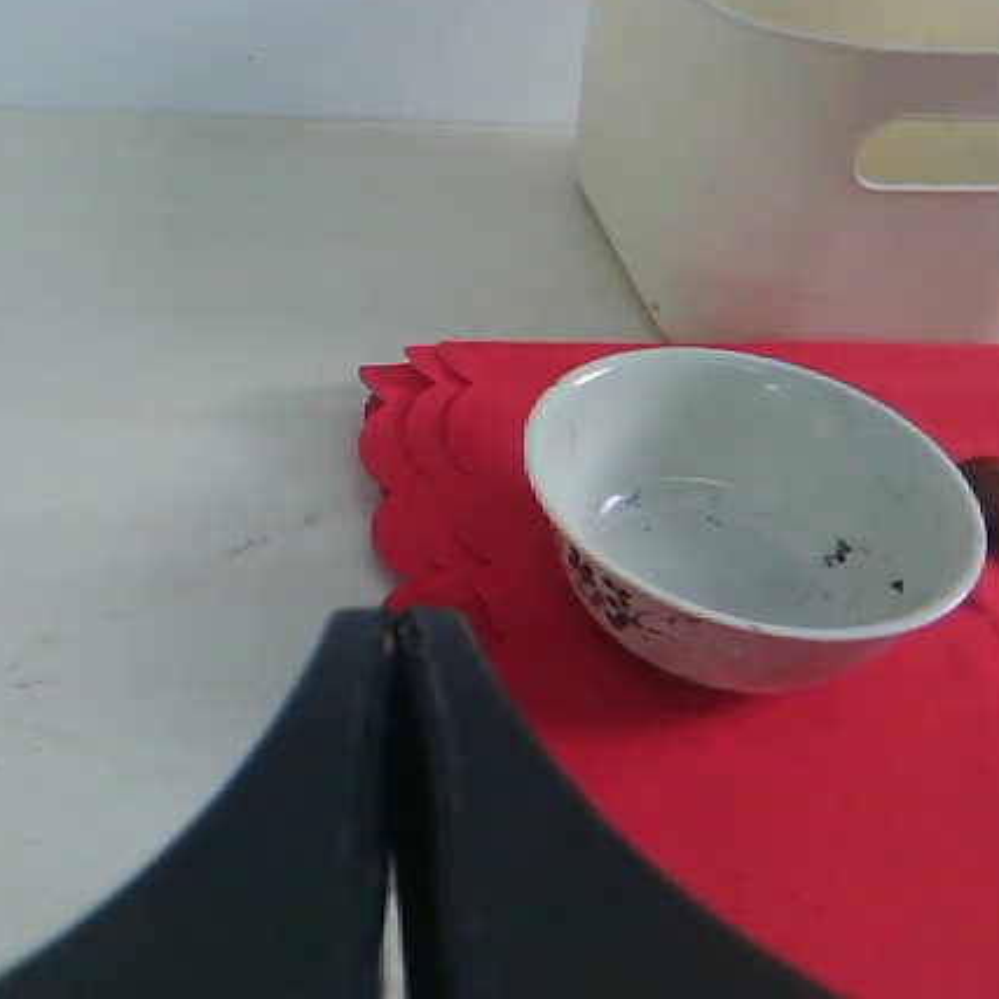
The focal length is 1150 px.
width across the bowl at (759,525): 11.0 cm.
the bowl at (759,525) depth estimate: 35.4 cm.
